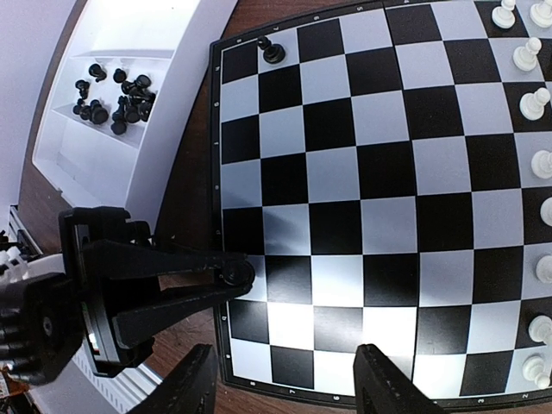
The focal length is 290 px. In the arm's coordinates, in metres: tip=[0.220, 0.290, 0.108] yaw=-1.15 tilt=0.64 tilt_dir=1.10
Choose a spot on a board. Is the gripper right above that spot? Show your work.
Board: pixel (378, 193)
Spot straight below the gripper: (343, 304)
Offset right in the picture: about 0.021 m
Offset up in the picture: about 0.065 m
Picture right, in the arm's axes = (cos(yaw), sin(yaw)) = (cos(-1.15), sin(-1.15)) = (0.408, -0.913)
Picture up, in the arm's axes = (-sin(yaw), cos(yaw)) = (0.913, 0.408)
Move = offset right * picture right + offset up * picture up = 0.021 * (0.408, -0.913) + 0.065 * (0.913, 0.408) = (0.068, 0.007) m
Goal = tip + move = (0.220, 0.290) + (0.068, 0.007) = (0.288, 0.297) m
Distance to move = sqrt(0.068^2 + 0.007^2) = 0.068 m
Lined up (within 0.02 m)? 0.068 >= 0.02, so no
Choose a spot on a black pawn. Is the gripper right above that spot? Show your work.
Black pawn: pixel (274, 53)
Spot straight below the gripper: (343, 304)
Offset right in the picture: about -0.036 m
Offset up in the picture: about 0.164 m
Picture right, in the arm's axes = (cos(yaw), sin(yaw)) = (cos(-1.15), sin(-1.15)) = (0.408, -0.913)
Picture up, in the arm's axes = (-sin(yaw), cos(yaw)) = (0.913, 0.408)
Move = offset right * picture right + offset up * picture up = -0.036 * (0.408, -0.913) + 0.164 * (0.913, 0.408) = (0.135, 0.100) m
Goal = tip + move = (0.220, 0.290) + (0.135, 0.100) = (0.355, 0.390) m
Distance to move = sqrt(0.135^2 + 0.100^2) = 0.168 m
Lined up (within 0.02 m)? 0.168 >= 0.02, so no
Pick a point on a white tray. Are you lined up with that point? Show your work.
White tray: pixel (159, 39)
Spot straight below the gripper: (343, 304)
Offset right in the picture: about -0.181 m
Offset up in the picture: about 0.247 m
Picture right, in the arm's axes = (cos(yaw), sin(yaw)) = (cos(-1.15), sin(-1.15)) = (0.408, -0.913)
Picture up, in the arm's axes = (-sin(yaw), cos(yaw)) = (0.913, 0.408)
Move = offset right * picture right + offset up * picture up = -0.181 * (0.408, -0.913) + 0.247 * (0.913, 0.408) = (0.152, 0.266) m
Goal = tip + move = (0.220, 0.290) + (0.152, 0.266) = (0.372, 0.556) m
Distance to move = sqrt(0.152^2 + 0.266^2) = 0.306 m
Lined up (within 0.02 m)? 0.306 >= 0.02, so no
